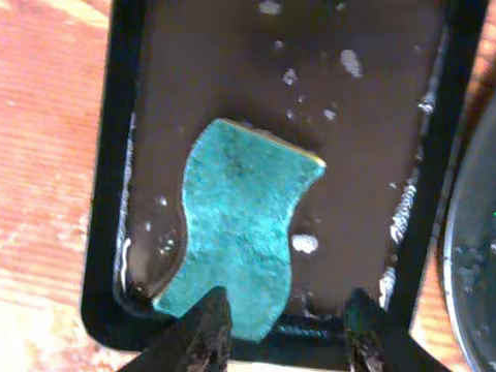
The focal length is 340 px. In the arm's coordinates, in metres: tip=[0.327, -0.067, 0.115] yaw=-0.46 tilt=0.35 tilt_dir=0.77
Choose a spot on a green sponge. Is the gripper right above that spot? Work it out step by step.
Green sponge: at (249, 174)
Where the gripper would land: (266, 225)
Offset right in the picture ≈ -0.009 m
Offset up in the picture ≈ 0.029 m
Picture right, in the arm's axes = (cos(yaw), sin(yaw)) = (cos(-0.46), sin(-0.46)) = (0.896, -0.444)
Picture up, in the arm's axes = (-sin(yaw), cos(yaw)) = (0.444, 0.896)
Move = offset right · picture right + offset up · picture up = -0.009 · (0.896, -0.444) + 0.029 · (0.444, 0.896) = (0.005, 0.030) m
Goal = tip + move = (0.327, -0.067) + (0.005, 0.030) = (0.332, -0.037) m
Distance to move = √(0.005² + 0.030²) = 0.030 m
Lined up (within 0.02 m)? 0.030 ≥ 0.02, so no
